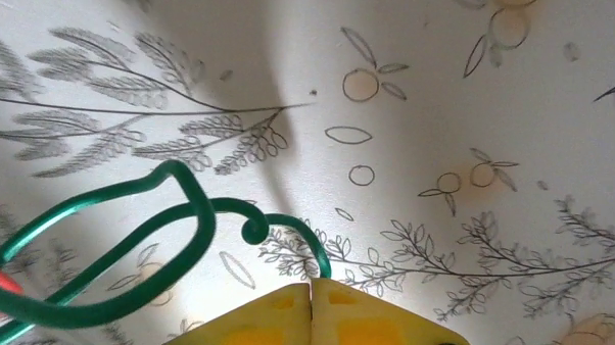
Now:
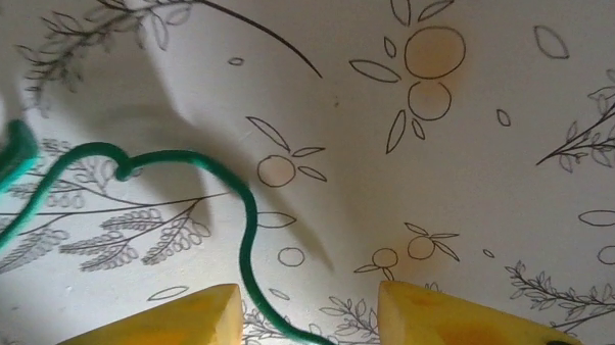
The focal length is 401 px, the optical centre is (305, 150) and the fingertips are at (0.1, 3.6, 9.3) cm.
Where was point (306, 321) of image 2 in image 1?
[366, 244]
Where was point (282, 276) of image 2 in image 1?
[350, 195]
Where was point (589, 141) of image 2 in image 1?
out of view
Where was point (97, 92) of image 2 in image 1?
out of view
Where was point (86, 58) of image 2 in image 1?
out of view
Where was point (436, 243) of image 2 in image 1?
[497, 171]
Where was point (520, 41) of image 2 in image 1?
out of view
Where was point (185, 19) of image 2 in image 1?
out of view
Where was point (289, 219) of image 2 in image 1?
[365, 136]
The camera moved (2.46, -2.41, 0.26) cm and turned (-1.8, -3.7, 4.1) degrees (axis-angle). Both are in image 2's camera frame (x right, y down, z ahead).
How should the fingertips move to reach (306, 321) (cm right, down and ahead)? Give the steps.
Match in image 1: (366, 244)
Lens distortion: small
Without the rotation = (366, 244) rotated by (1.8, 3.7, -4.1) degrees = (398, 226)
Shift in y = 226 − 321 = -95 px
Pixels from centre = 226 − 150 = 76 px
Depth = (focal length × move down − pixels from centre × move ahead) / shift = (401 × (-2.41) − 76 × 0.26) / (-95) = (-966.41 − 19.76) / (-95) = -986.17 / (-95) = 10.4 cm
Right of the camera = (x − centre x) × depth / focal length = (306 − 305) × 10.4 / 401 = 0.0 cm
Down from the camera = (y − centre y) × depth / focal length = (321 − 150) × 10.4 / 401 = 4.4 cm
From the fingertips = (right, down, depth) − fingertips = (0.0, 4.4, 10.4) − (0.1, 3.6, 9.3) = (-0.1, 0.8, 1.1) cm
Between the fingers? maybe
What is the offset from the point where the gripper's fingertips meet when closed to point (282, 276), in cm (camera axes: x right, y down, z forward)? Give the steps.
Match in image 1: (350, 195)
Lens distortion: small
Without the rotation = (350, 195) rotated by (1.8, 3.7, -4.1) degrees = (379, 178)
Shift in y = 178 − 276 = -98 px
Pixels from centre = 178 − 150 = 28 px
Depth = (focal length × move down − pixels from centre × move ahead) / shift = (401 × (-2.41) − 28 × 0.26) / (-98) = (-966.41 − 7.28) / (-98) = -973.69 / (-98) = 9.9 cm
Right of the camera = (x − centre x) × depth / focal length = (282 − 305) × 9.9 / 401 = -0.6 cm
Down from the camera = (y − centre y) × depth / focal length = (276 − 150) × 9.9 / 401 = 3.1 cm
From the fingertips = (right, down, depth) − fingertips = (-0.6, 3.1, 9.9) − (0.1, 3.6, 9.3) = (-0.7, -0.5, 0.6) cm
Between the fingers? maybe
